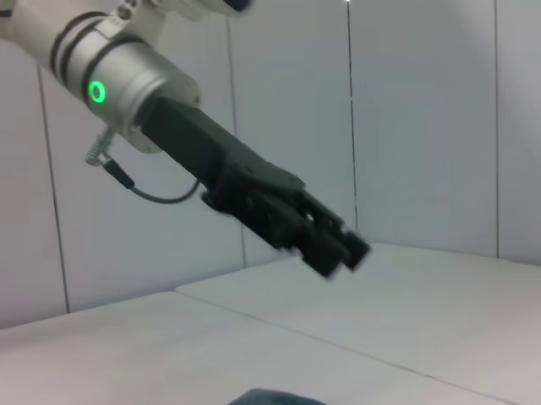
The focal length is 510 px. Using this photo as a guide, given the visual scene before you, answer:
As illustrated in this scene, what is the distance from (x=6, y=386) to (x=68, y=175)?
1.216 feet

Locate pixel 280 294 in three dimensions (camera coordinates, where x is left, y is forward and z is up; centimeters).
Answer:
(-0.8, 95.0, -16.8)

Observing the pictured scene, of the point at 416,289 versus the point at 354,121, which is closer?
the point at 416,289

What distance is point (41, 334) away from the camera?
80.3cm

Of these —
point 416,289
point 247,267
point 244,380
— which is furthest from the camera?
point 247,267

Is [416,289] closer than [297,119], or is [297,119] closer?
[416,289]

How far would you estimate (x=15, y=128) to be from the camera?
0.817 m

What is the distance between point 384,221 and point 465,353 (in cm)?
69.7

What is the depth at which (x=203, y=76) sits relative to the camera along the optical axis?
101.8 cm

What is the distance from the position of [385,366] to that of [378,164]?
0.765 metres

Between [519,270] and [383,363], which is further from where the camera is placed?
[519,270]

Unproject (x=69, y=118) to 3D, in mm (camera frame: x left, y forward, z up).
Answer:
(346, 866, 144)

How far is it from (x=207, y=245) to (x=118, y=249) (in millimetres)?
190

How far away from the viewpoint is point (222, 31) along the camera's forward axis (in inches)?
40.73

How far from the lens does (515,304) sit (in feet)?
2.714

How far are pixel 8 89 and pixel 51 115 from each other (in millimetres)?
72

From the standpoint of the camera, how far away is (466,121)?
1.138m

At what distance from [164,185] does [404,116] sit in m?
0.604

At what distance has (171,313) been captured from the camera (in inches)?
34.18

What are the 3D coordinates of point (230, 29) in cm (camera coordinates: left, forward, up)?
(9.3, 104.5, 35.6)

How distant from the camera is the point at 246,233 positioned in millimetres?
1129

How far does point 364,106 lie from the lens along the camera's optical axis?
1.302 m

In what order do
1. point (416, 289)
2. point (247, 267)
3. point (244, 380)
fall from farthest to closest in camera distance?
point (247, 267)
point (416, 289)
point (244, 380)
